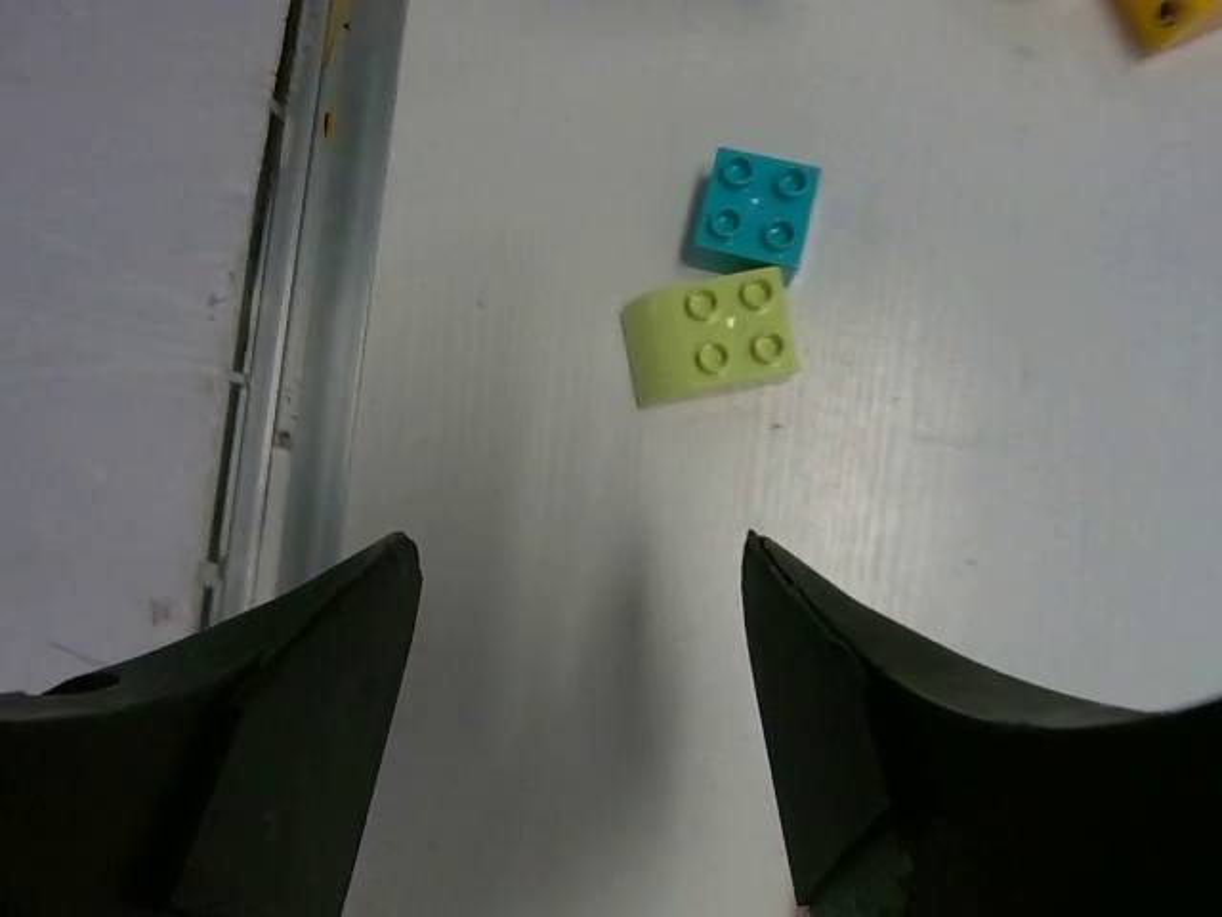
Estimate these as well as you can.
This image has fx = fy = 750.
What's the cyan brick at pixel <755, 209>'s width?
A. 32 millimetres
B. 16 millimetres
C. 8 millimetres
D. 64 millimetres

A.

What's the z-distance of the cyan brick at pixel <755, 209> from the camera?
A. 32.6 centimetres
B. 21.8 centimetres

B.

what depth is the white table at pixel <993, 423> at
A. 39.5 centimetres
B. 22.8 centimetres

B.

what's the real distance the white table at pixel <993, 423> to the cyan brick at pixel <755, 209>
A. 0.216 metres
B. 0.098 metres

B.

